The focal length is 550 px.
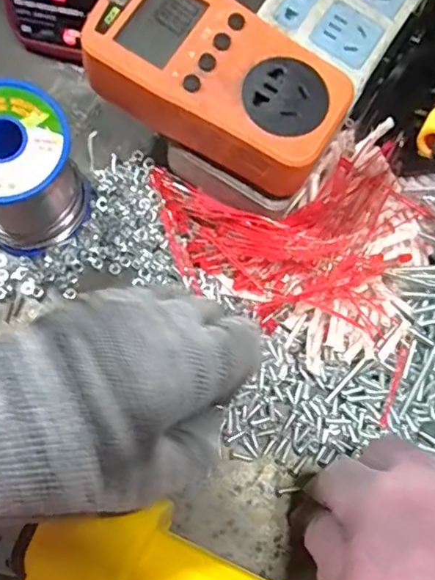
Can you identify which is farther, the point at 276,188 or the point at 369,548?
the point at 276,188

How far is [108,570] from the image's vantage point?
216mm

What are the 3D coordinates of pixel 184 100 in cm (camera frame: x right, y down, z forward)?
(-1.6, -8.7, 28.1)

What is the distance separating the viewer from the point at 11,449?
16.8cm

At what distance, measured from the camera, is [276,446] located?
293 mm

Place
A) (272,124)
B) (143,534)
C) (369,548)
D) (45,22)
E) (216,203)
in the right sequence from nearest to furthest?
1. (369,548)
2. (143,534)
3. (272,124)
4. (216,203)
5. (45,22)

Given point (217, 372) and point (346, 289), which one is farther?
point (346, 289)

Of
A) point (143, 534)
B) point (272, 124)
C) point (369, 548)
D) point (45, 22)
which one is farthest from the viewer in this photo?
point (45, 22)

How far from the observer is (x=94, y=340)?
7.21 inches

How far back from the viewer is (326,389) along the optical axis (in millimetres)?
304

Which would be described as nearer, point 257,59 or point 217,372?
point 217,372

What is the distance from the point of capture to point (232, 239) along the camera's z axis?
31.8 centimetres

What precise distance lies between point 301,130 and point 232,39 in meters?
0.06

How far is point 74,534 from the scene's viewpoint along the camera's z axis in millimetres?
221

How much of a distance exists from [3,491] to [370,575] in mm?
131

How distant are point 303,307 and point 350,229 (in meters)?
0.05

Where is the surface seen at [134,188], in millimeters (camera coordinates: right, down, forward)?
(-50, -57, 339)

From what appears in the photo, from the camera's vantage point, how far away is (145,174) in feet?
1.13

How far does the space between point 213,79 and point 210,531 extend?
22.8cm

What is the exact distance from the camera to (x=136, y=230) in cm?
32.8

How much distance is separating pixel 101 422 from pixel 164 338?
0.116ft

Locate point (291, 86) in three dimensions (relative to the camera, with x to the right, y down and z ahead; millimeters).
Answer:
(35, -96, 290)

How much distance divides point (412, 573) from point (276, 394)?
5.19 inches
